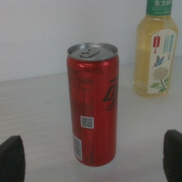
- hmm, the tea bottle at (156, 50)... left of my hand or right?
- Right.
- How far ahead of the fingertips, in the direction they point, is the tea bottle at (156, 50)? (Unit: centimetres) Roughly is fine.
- Approximately 28 cm.
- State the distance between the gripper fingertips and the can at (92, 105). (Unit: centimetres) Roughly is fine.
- Approximately 11 cm.
